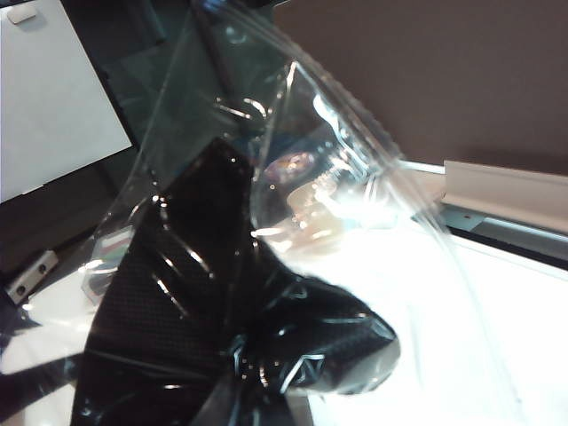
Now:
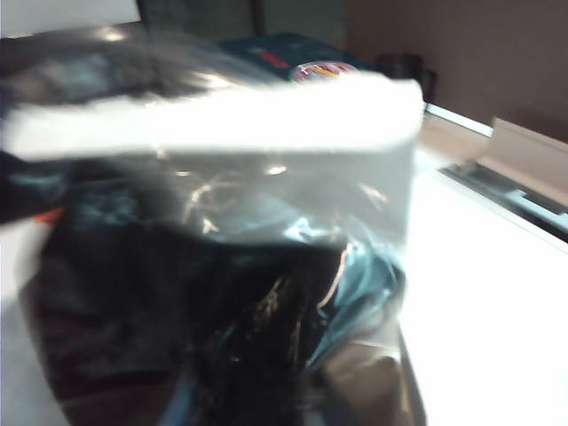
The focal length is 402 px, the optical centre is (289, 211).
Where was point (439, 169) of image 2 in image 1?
[413, 218]
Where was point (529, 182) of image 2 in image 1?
[492, 208]
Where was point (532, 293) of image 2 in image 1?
[511, 316]
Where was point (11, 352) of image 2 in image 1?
out of view
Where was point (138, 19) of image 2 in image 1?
[129, 146]
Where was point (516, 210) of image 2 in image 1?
[484, 239]
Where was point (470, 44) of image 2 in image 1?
[404, 105]
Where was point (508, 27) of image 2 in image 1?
[427, 85]
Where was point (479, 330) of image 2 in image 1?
[470, 365]
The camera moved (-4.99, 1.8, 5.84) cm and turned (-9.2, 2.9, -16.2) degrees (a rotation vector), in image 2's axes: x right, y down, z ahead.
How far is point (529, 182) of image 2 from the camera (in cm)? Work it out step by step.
In image 1: (492, 208)
Lens distortion: small
Without the rotation = (492, 208) rotated by (9.2, -2.9, 16.2) degrees = (470, 198)
Disparity in x = 470 - 529 = -59 px
Pixels from centre = 470 - 289 = 181 px
Depth = (focal length × move right - pixels from centre × move ahead) / disparity = (402 × (-4.99) - 181 × 5.84) / (-59) = (-2005.98 - 1057.04) / (-59) = -3063.02 / (-59) = 51.9 cm
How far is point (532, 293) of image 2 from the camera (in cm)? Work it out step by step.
In image 1: (511, 316)
Lens distortion: small
Without the rotation = (511, 316) rotated by (9.2, -2.9, 16.2) degrees = (451, 299)
Disparity in x = 451 - 532 = -81 px
Pixels from centre = 451 - 289 = 162 px
Depth = (focal length × move right - pixels from centre × move ahead) / disparity = (402 × (-4.99) - 162 × 5.84) / (-81) = (-2005.98 - 946.08) / (-81) = -2952.06 / (-81) = 36.4 cm
